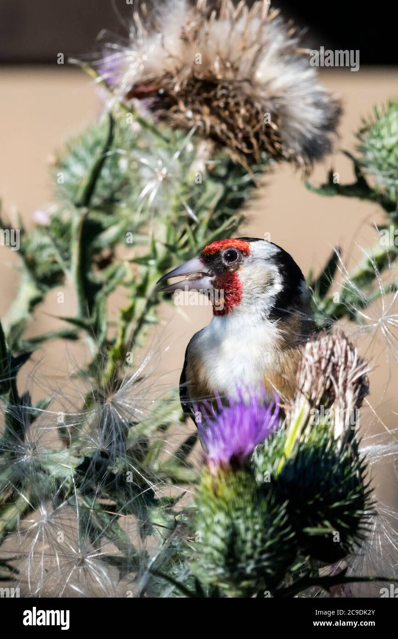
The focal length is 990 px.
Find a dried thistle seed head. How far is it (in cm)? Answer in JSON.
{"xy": [334, 378], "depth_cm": 27.5}
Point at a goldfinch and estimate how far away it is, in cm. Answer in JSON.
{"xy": [244, 320], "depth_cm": 31.1}
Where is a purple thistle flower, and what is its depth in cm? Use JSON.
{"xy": [236, 427], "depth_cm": 27.9}
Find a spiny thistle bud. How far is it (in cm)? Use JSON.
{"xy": [317, 453], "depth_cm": 27.2}
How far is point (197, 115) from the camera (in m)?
0.373
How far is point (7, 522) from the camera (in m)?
0.312
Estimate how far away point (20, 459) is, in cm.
31.3
